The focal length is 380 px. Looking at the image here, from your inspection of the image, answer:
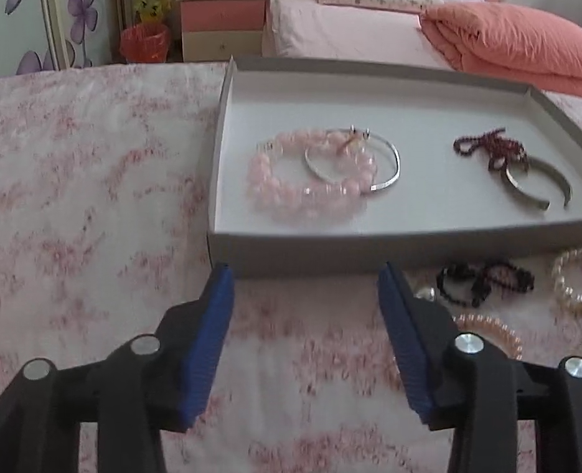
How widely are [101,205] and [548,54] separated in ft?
4.494

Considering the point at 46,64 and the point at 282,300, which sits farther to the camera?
the point at 46,64

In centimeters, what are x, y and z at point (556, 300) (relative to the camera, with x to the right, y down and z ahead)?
(16.1, 4.6, 19.2)

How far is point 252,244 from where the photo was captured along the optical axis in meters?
0.175

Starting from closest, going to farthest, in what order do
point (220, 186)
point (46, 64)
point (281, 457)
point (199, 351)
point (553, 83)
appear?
1. point (199, 351)
2. point (281, 457)
3. point (220, 186)
4. point (553, 83)
5. point (46, 64)

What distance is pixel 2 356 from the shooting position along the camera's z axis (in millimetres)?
147

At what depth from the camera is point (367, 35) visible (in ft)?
4.200

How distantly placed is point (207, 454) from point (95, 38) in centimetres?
197.2

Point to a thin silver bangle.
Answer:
[375,162]

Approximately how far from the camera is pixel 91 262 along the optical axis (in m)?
0.194

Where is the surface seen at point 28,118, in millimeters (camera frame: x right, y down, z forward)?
(-249, -100, 286)

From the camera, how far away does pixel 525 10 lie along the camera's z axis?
106.1 cm

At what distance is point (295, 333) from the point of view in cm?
17.9

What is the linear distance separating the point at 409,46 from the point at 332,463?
4.660ft

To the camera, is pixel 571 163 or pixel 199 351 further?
pixel 571 163

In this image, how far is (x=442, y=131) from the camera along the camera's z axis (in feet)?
0.996

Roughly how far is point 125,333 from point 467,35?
132.6 cm

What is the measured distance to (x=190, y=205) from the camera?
230 millimetres
